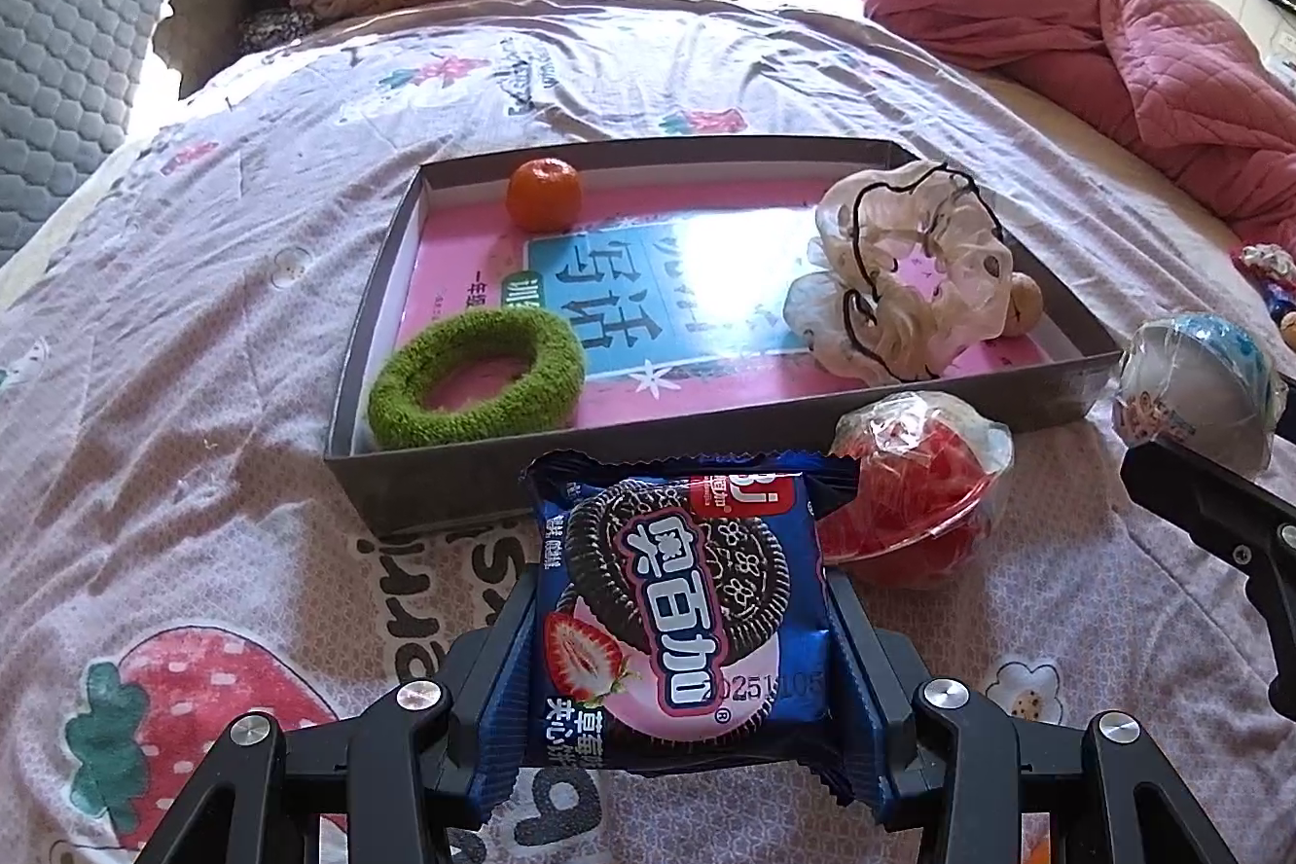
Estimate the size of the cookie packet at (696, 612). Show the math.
Real size ≈ 5.0 cm
Edge pixels: (535, 612), (826, 612)
Apparent size = 826 − 535 = 291 px
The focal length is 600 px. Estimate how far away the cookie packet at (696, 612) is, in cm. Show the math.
Distance from the camera = focal length × real size / apparent size = 600 × 5.0 / 291 = 10.3 cm
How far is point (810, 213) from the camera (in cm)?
32.5
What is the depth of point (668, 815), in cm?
12.5
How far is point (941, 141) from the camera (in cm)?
44.2
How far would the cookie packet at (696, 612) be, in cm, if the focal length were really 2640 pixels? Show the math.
Distance from the camera = focal length × real size / apparent size = 2640 × 5.0 / 291 = 45.4 cm
